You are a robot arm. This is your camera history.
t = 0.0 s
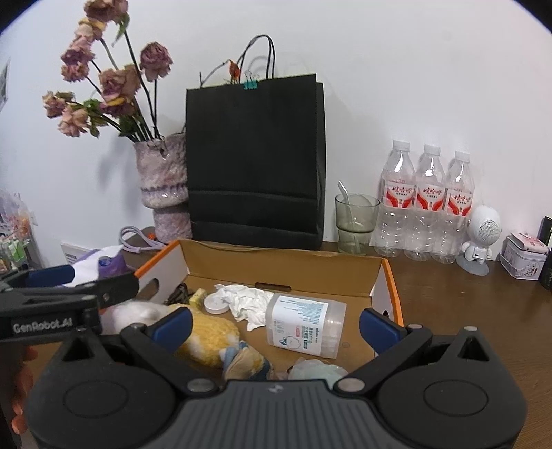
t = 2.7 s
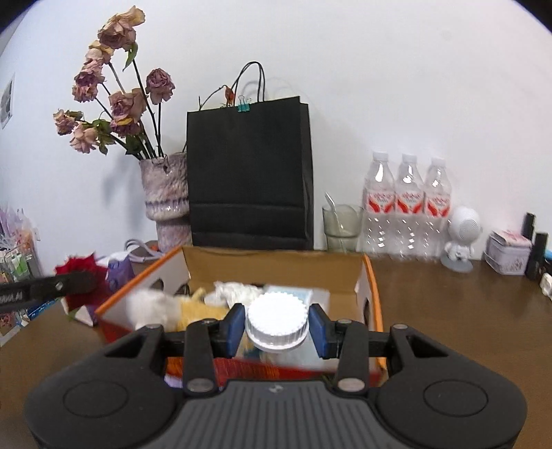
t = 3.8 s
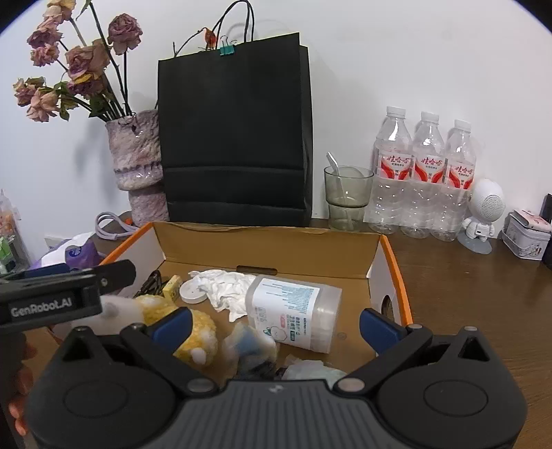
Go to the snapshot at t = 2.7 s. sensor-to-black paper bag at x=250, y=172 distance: 47.6 centimeters
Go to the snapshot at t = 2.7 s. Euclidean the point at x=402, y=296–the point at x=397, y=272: 9.1 centimeters
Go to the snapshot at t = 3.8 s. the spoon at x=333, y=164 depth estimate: 45.3 centimeters
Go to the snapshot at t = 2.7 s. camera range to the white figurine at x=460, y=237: 44.1 centimeters
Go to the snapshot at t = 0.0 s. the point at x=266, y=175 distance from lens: 42.4 centimeters
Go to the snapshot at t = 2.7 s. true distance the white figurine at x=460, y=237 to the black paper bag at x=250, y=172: 45.9 centimeters
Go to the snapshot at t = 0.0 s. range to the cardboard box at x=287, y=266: 38.2 centimeters
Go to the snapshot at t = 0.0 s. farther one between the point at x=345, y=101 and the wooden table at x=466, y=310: the point at x=345, y=101
